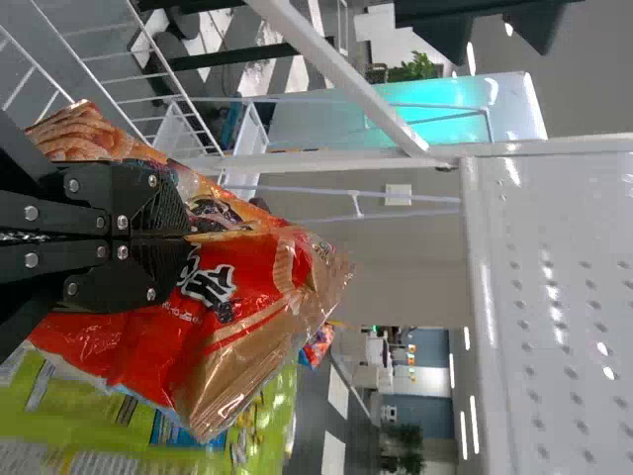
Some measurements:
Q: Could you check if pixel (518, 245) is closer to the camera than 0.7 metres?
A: yes
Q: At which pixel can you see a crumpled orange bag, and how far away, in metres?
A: (247, 326), 0.161 metres
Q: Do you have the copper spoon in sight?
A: no
